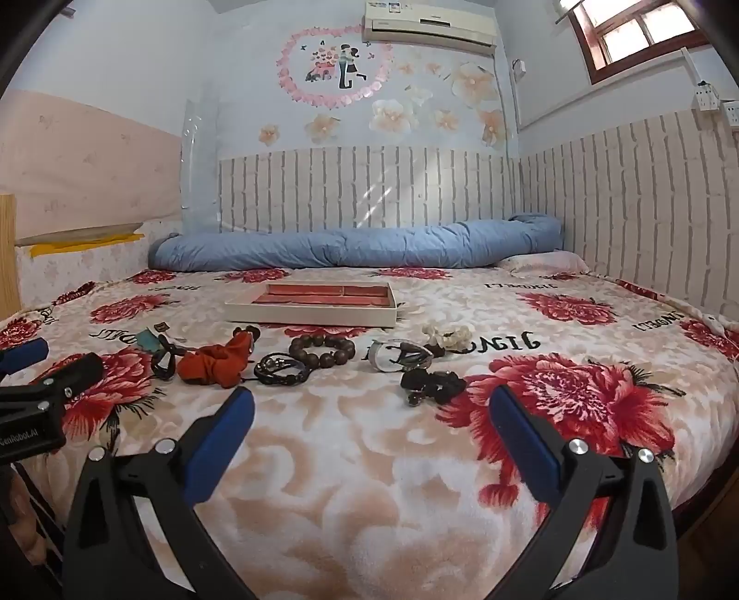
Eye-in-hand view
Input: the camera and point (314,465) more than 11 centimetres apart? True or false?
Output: true
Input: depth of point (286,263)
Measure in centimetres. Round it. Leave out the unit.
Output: 115
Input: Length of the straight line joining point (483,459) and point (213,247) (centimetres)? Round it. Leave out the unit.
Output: 130
